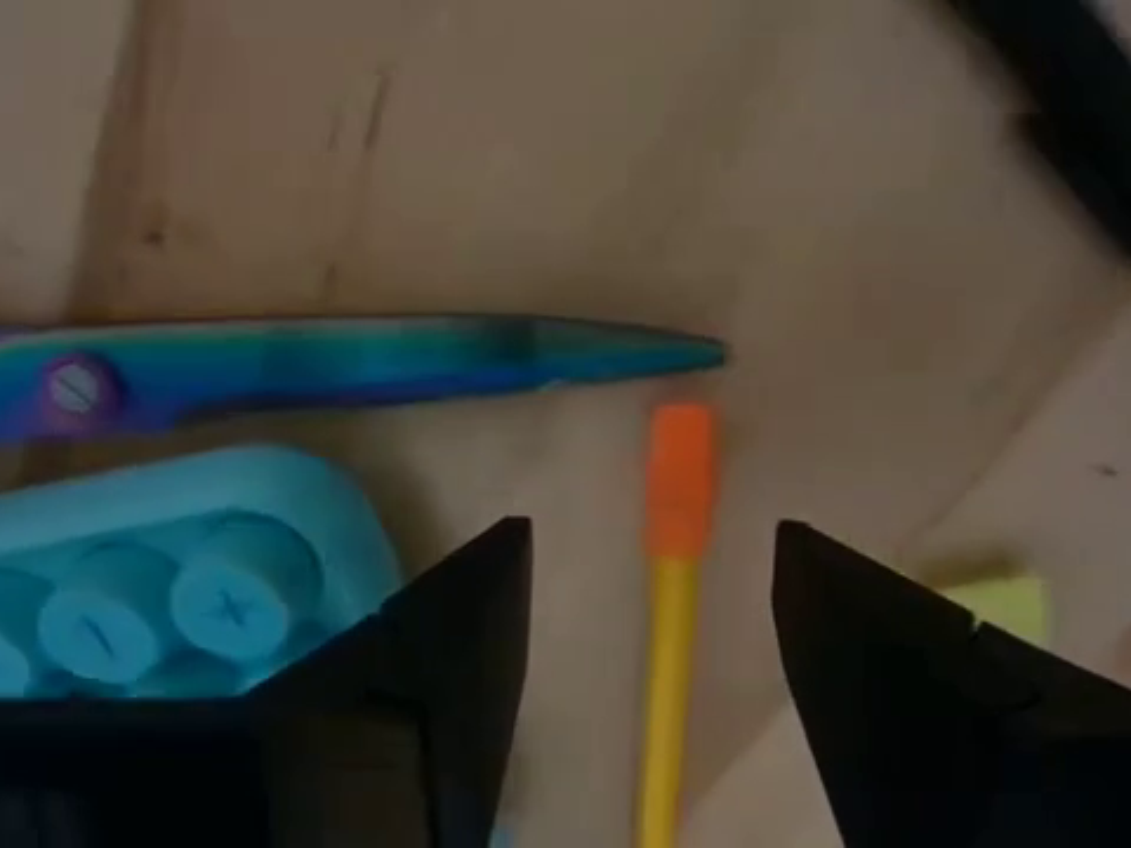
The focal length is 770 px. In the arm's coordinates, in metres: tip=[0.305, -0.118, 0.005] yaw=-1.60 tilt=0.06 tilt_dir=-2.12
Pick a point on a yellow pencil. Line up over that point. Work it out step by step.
Yellow pencil: at (667, 618)
Spot straight below the gripper: (653, 518)
Gap right in the picture ≈ 0.004 m
Gap up in the picture ≈ -0.021 m
Picture right, in the arm's axes = (cos(yaw), sin(yaw)) = (cos(-1.60), sin(-1.60)) = (-0.029, -1.000)
Picture up, in the arm's axes = (-sin(yaw), cos(yaw)) = (1.000, -0.029)
Move = gap right * picture right + gap up * picture up = 0.004 * (-0.029, -1.000) + (-0.021) * (1.000, -0.029) = (-0.021, -0.003) m
Goal = tip + move = (0.305, -0.118) + (-0.021, -0.003) = (0.284, -0.121) m
Distance to move = sqrt((-0.021)^2 + (-0.003)^2) = 0.021 m
Already lined up (within 0.02 m)? 0.021 >= 0.02, so no
